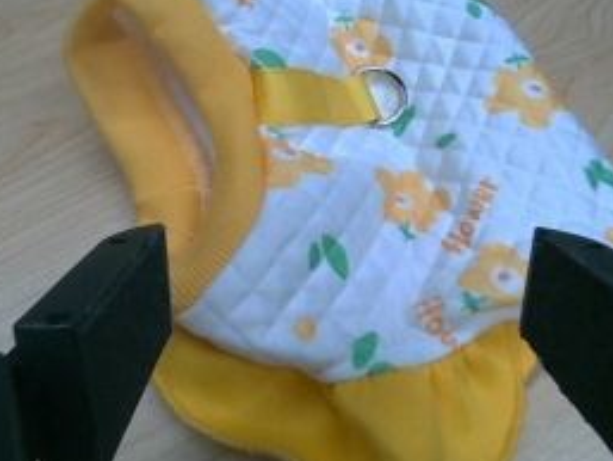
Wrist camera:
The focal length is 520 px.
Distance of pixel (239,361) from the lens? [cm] 15 centimeters
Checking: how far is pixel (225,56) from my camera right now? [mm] 169 millimeters
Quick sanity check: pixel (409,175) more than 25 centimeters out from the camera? no
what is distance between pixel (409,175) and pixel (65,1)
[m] 0.17 meters
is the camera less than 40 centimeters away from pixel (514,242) yes
